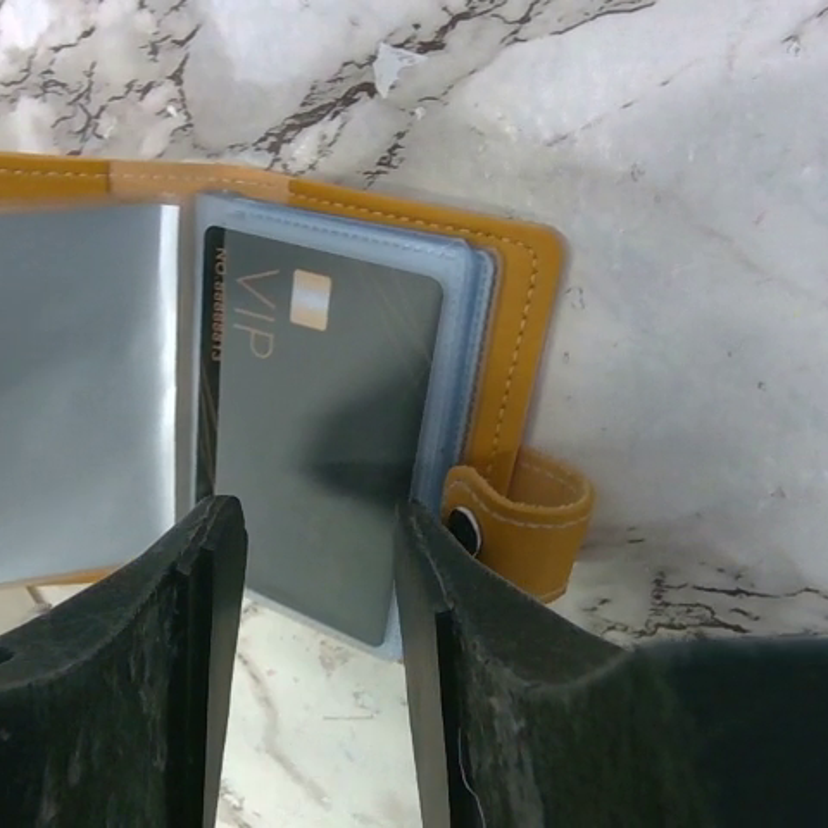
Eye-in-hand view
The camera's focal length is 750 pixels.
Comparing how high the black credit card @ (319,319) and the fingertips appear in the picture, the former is higher.
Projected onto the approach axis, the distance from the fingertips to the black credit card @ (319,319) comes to 1.1 inches.
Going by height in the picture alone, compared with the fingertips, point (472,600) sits lower.
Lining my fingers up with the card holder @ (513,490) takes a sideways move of 1.5 inches to the right.
